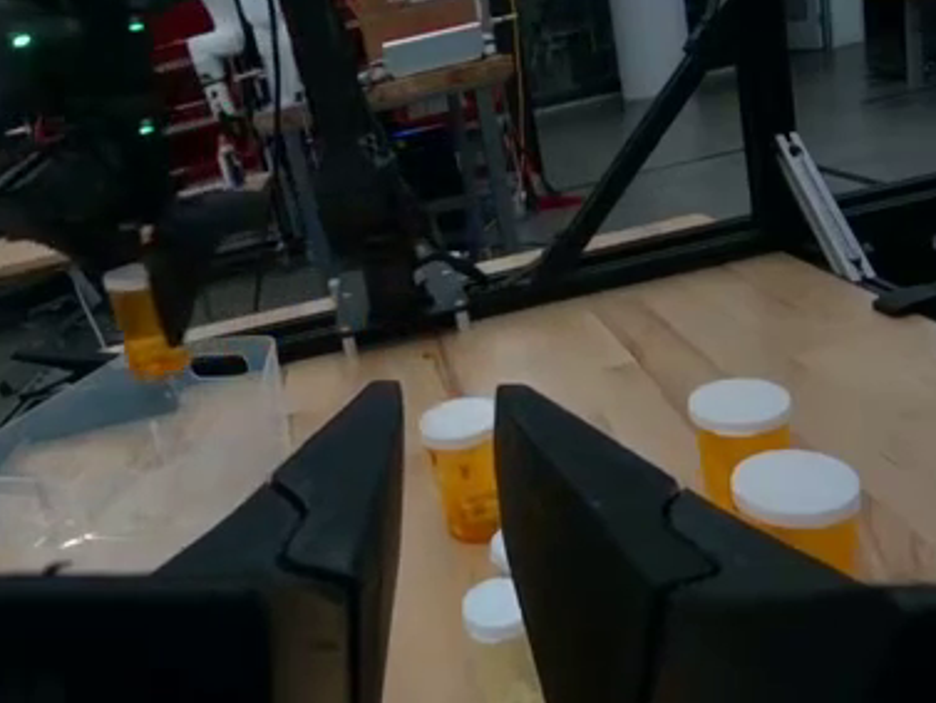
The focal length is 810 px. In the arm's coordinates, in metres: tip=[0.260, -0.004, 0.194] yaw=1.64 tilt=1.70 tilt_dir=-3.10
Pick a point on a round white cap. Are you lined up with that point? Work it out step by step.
Round white cap: at (490, 607)
Where the gripper would land, going straight down: below the picture
Error right in the picture ≈ -0.003 m
Error up in the picture ≈ 0.151 m
Picture right, in the arm's axes = (cos(yaw), sin(yaw)) = (cos(1.64), sin(1.64)) = (-0.069, 0.998)
Picture up, in the arm's axes = (-sin(yaw), cos(yaw)) = (-0.998, -0.069)
Move = error right × picture right + error up × picture up = -0.003 × (-0.069, 0.998) + 0.151 × (-0.998, -0.069) = (-0.150, -0.013) m
New position = tip + move = (0.260, -0.004) + (-0.150, -0.013) = (0.110, -0.017) m
Length of the move = √((-0.150)² + (-0.013)²) = 0.151 m
Lined up (within 0.02 m)? 0.151 ≥ 0.02, so no
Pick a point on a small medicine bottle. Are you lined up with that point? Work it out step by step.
Small medicine bottle: at (738, 408)
Where the gripper would land, going straight down: below the picture
Error right in the picture ≈ 0.127 m
Error up in the picture ≈ 0.248 m
Picture right, in the arm's axes = (cos(yaw), sin(yaw)) = (cos(1.64), sin(1.64)) = (-0.069, 0.998)
Picture up, in the arm's axes = (-sin(yaw), cos(yaw)) = (-0.998, -0.069)
Move = error right × picture right + error up × picture up = 0.127 × (-0.069, 0.998) + 0.248 × (-0.998, -0.069) = (-0.256, 0.110) m
New position = tip + move = (0.260, -0.004) + (-0.256, 0.110) = (0.004, 0.106) m
Length of the move = √((-0.256)² + 0.110²) = 0.279 m
Lined up (within 0.02 m)? 0.279 ≥ 0.02, so no
